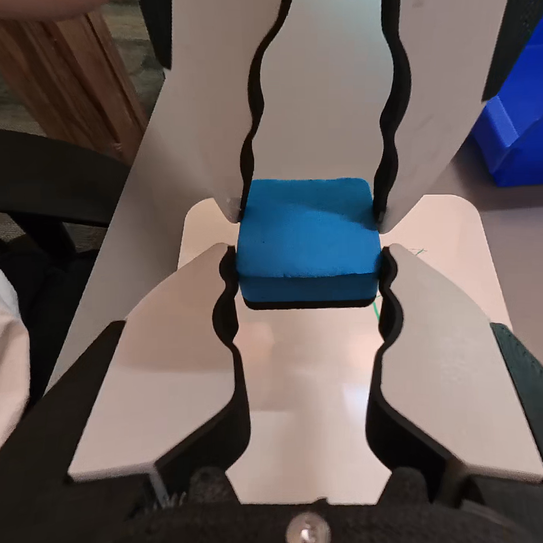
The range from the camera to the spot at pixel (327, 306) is 13.9 cm.
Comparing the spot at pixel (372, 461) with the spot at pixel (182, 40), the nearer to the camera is the spot at pixel (182, 40).
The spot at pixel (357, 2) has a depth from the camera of 43.9 cm.
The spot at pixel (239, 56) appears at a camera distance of 9.9 cm.
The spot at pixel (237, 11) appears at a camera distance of 9.3 cm.
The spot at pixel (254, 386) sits 24.1 cm from the camera.
